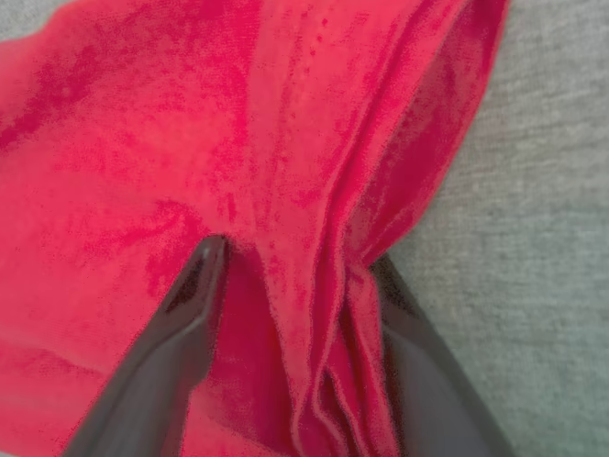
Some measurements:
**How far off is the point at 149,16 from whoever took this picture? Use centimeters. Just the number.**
9.9

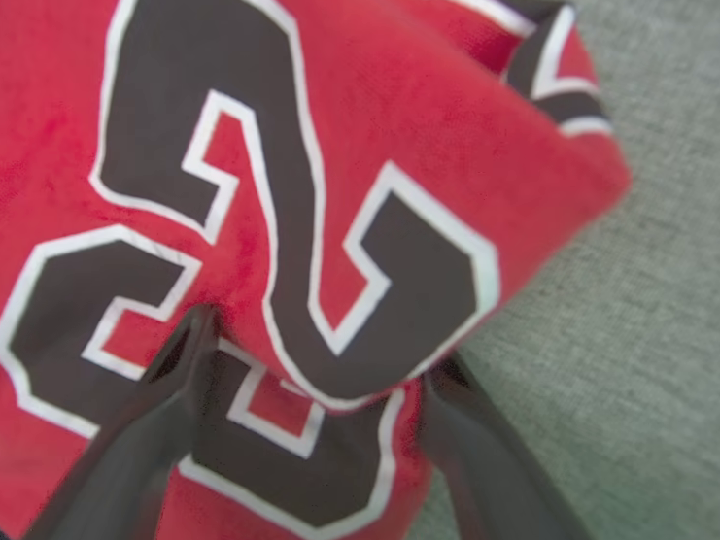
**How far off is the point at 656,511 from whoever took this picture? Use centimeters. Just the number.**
9.5

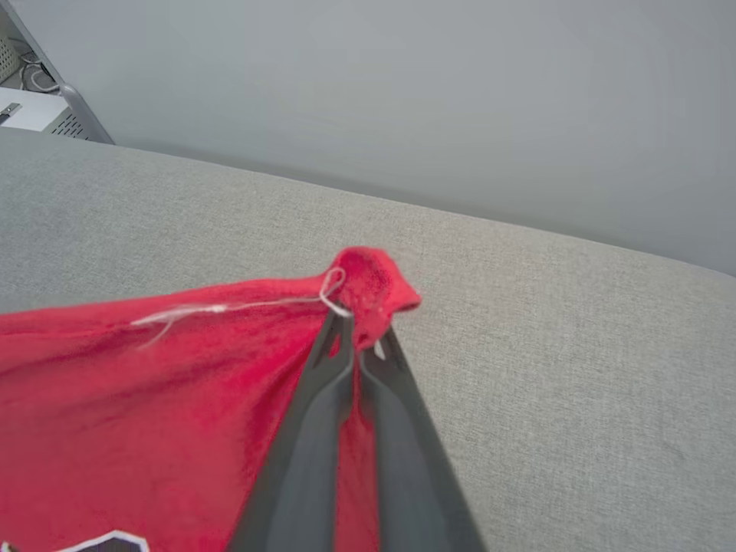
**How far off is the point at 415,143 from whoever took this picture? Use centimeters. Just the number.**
51.0

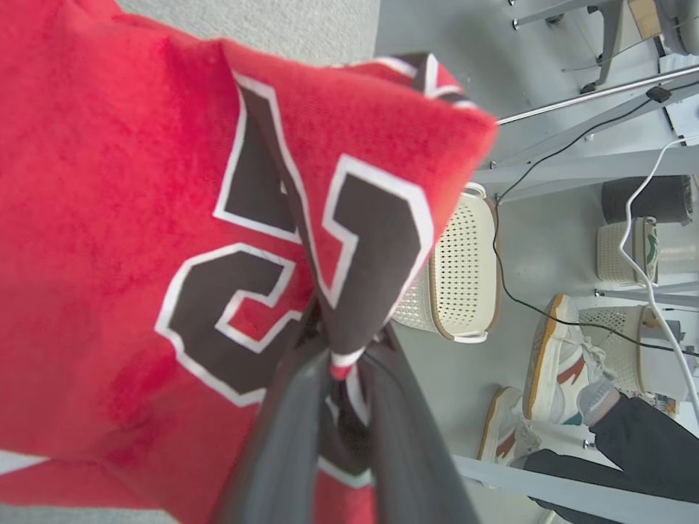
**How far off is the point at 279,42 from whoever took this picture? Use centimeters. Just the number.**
20.8

